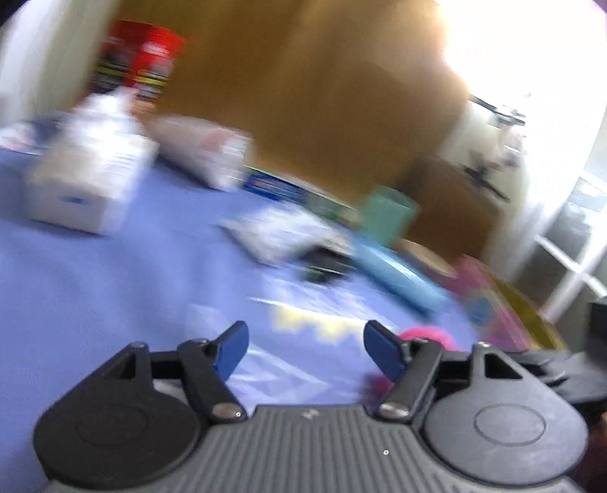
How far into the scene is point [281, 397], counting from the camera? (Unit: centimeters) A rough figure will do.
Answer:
16 cm
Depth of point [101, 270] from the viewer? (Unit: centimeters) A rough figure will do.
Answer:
16 cm
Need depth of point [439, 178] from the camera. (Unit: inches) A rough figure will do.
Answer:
23 in
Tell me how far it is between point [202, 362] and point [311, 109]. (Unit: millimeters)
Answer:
503 mm
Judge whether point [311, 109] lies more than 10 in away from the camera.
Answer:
Yes
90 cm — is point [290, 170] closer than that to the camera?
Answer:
Yes
